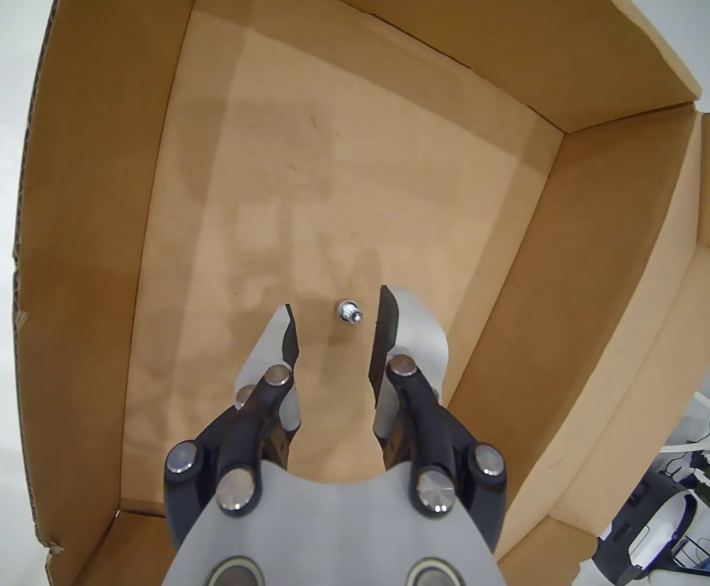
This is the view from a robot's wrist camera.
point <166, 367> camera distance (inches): 5.7
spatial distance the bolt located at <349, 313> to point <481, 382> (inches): 3.9
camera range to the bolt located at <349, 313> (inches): 6.1
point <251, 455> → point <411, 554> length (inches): 1.5
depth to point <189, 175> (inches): 4.8
